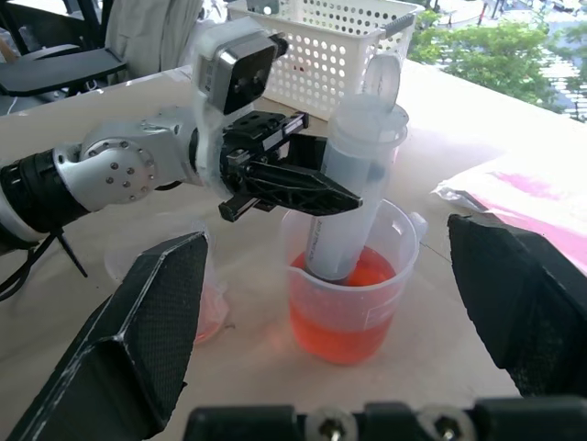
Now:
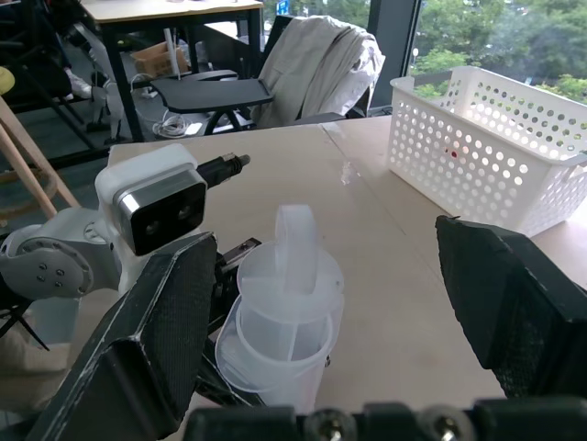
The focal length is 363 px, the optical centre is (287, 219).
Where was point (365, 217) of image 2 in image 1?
hidden
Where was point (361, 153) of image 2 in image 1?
hidden
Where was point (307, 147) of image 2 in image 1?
[170, 89]
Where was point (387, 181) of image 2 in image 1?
hidden
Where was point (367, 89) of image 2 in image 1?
hidden
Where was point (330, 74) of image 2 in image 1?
[179, 28]
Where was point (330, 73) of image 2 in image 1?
[178, 26]
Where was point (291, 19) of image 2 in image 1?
out of view
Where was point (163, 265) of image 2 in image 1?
on the gripper
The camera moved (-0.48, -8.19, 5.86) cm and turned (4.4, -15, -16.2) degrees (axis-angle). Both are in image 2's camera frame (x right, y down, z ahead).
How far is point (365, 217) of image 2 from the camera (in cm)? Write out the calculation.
Match in image 1: hidden, so can't triangulate
Depth ≈ 47.8 cm
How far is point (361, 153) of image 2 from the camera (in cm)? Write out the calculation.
Match in image 1: hidden, so can't triangulate
Depth ≈ 61.3 cm
